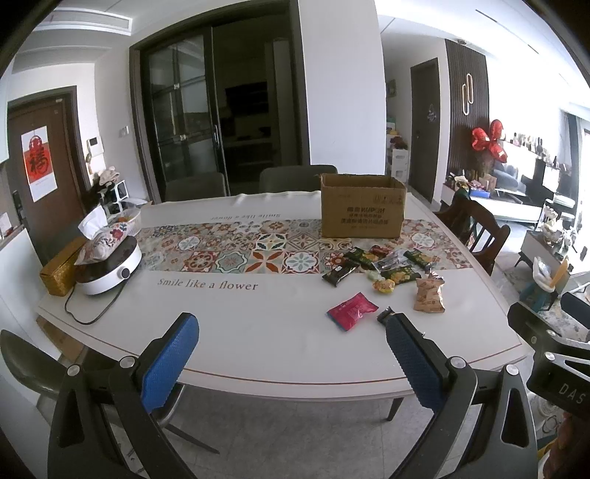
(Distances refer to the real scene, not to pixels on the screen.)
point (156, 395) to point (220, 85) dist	206.6 centimeters
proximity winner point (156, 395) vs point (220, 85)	Point (156, 395)
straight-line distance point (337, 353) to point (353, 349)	2.6 centimeters
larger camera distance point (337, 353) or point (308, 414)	Point (308, 414)
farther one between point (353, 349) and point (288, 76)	Point (288, 76)
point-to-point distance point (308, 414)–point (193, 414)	54.4 centimeters
